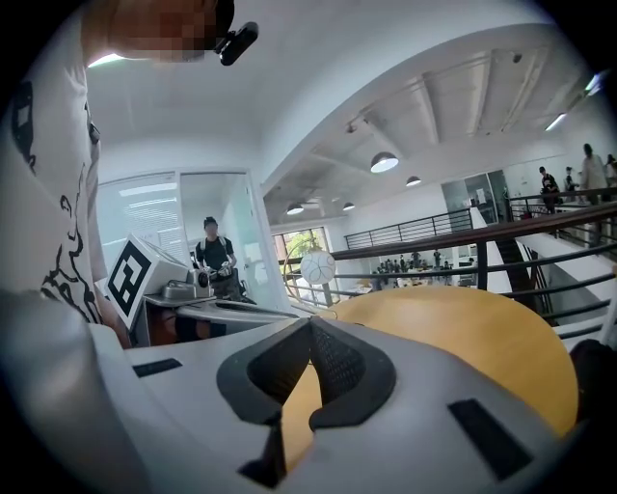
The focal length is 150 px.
Q: Report the depth difference of the surface at x=432, y=154 with respect to the surface at x=205, y=173.
1: 3.05 m
2: 1.33 m
3: 2.01 m
4: 0.88 m
A: 3
Q: Which would the camera see as farther away: the surface at x=294, y=196 or the surface at x=409, y=248?
1: the surface at x=409, y=248
2: the surface at x=294, y=196
A: 2
Q: Measured from the camera, is the surface at x=321, y=263 farther than the surface at x=241, y=146?
1: Yes
2: No
A: 2
Q: need distance the surface at x=409, y=248 to the surface at x=321, y=263
1: 0.72 m
2: 0.35 m
A: 1
Q: Estimate the distance from the camera to the surface at x=261, y=190.
1: 3.60 m
2: 2.12 m
A: 2
Q: Based on this photo, what's the distance between the surface at x=241, y=146 and the surface at x=432, y=154?
1: 10.69 m
2: 2.98 m
3: 5.64 m
4: 1.57 m
A: 3
